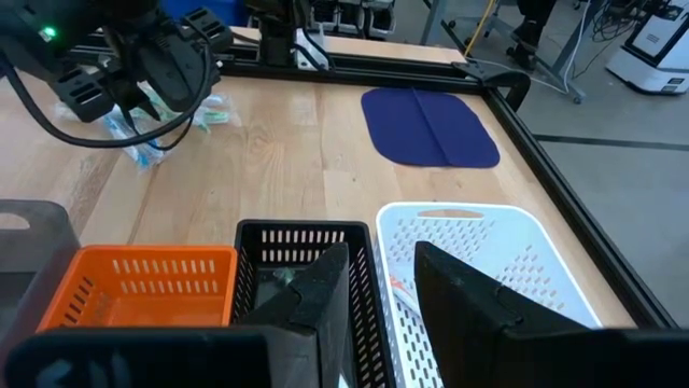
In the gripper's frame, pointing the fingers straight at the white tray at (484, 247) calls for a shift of 12 centimetres right and 11 centimetres down.
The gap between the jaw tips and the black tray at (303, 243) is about 21 centimetres.
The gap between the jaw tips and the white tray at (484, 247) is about 26 centimetres.
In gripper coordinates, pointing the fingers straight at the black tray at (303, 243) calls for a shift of 5 centimetres left and 9 centimetres down.
